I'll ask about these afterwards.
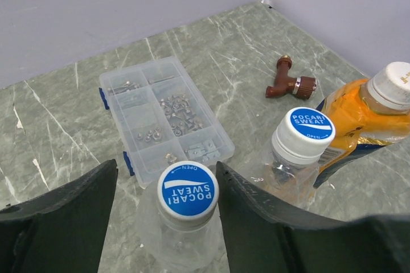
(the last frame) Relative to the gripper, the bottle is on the right.
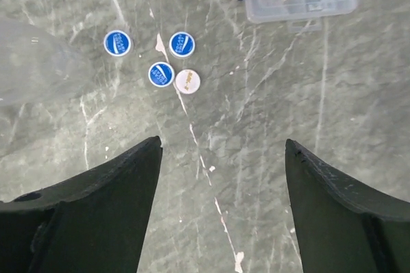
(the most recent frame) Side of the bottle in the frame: left.
